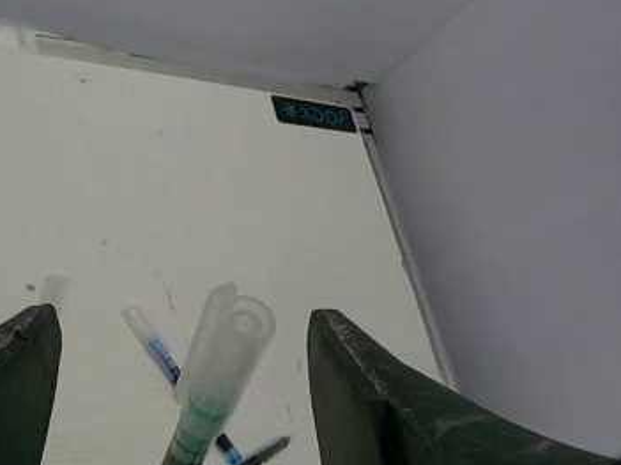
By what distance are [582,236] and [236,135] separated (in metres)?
0.33

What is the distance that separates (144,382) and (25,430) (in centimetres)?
39.8

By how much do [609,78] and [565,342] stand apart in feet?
0.77

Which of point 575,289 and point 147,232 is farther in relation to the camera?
point 575,289

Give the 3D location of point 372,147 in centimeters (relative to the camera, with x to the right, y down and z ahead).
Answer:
(6.7, -9.5, 79.9)

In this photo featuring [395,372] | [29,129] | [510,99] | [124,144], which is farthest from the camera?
[510,99]

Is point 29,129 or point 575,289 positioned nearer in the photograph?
point 29,129

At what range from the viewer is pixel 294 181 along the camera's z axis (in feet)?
2.27

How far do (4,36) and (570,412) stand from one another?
60.3 centimetres

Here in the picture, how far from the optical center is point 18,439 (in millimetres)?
112

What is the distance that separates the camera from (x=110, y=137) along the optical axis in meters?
0.58

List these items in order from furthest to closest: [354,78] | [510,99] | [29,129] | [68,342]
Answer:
1. [354,78]
2. [510,99]
3. [29,129]
4. [68,342]

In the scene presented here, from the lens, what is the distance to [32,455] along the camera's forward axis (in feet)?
0.40

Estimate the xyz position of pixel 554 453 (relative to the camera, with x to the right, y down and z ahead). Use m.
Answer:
(0.025, 0.023, 0.076)

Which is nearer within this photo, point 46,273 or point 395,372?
point 395,372

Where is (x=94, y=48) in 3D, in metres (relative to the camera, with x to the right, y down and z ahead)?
(-0.203, -0.174, 0.636)

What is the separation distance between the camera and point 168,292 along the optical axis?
54.7cm

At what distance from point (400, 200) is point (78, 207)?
0.40m

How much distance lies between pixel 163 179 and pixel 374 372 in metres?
0.51

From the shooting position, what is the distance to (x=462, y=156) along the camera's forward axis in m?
0.75

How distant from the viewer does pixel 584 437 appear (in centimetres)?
64.8

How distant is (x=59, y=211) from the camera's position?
20.45 inches

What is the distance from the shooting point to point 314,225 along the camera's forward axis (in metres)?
0.68
